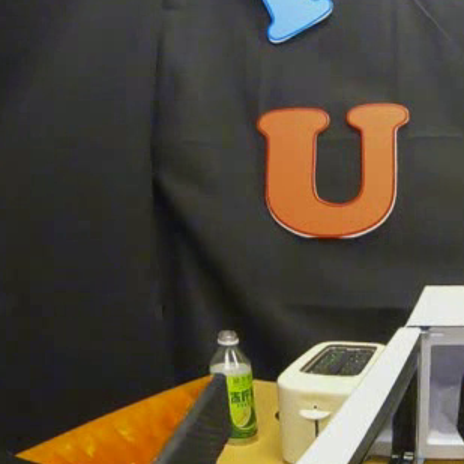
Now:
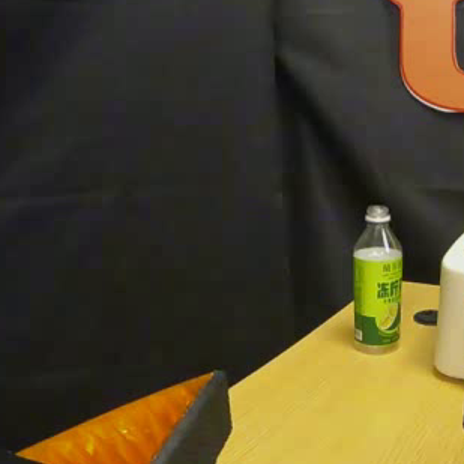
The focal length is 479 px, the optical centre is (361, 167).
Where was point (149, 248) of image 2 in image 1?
[42, 349]
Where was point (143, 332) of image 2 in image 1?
[41, 421]
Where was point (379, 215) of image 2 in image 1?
[228, 339]
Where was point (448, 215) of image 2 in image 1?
[308, 327]
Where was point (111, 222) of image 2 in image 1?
[9, 326]
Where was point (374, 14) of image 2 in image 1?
[244, 142]
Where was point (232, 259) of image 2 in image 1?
[115, 360]
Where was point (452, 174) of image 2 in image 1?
[312, 292]
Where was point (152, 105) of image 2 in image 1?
[42, 223]
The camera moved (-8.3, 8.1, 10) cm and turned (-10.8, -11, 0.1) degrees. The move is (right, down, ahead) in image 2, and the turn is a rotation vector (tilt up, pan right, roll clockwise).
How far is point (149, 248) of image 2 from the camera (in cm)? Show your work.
In image 1: (42, 349)
Lens distortion: too large to triangulate
Depth ≈ 70.3 cm
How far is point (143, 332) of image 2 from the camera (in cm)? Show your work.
In image 1: (41, 421)
Lens distortion: too large to triangulate
Depth ≈ 68.7 cm
